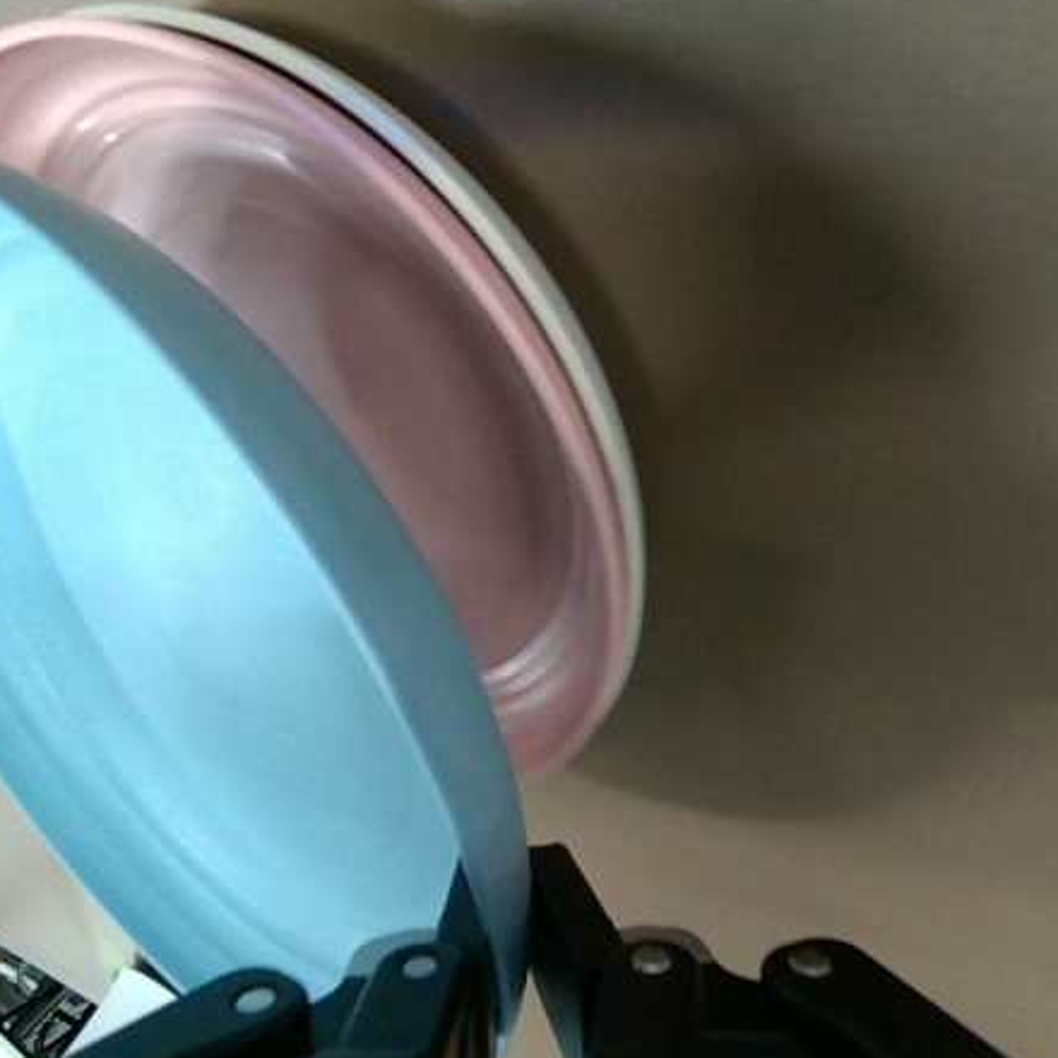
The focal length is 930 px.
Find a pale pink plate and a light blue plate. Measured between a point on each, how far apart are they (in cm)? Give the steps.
Pale pink plate: at (371, 373), depth ~ 20.4 cm
Light blue plate: at (128, 566), depth ~ 20.0 cm
Offset in the image plane ~ 6.7 cm
Depth offset = 20.4 - 20.0 = 0.4 cm
Total distance = sqrt(offset in the image plane**2 + depth offset**2) = sqrt(6.7**2 + 0.4**2) = 6.7 cm
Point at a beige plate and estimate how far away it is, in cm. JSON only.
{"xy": [537, 277], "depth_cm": 16.1}
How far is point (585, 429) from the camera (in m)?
0.169
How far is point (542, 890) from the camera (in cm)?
14.0
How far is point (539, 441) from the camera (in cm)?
18.7
